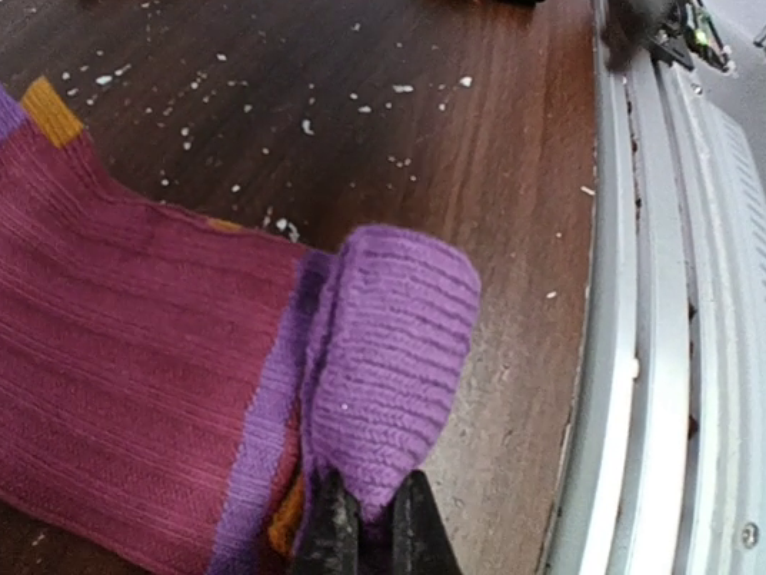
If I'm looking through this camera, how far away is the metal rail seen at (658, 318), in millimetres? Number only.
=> 157
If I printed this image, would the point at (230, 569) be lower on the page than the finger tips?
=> yes
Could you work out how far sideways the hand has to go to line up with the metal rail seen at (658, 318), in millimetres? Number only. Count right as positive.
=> 106
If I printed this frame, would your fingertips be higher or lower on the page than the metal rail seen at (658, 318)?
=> lower
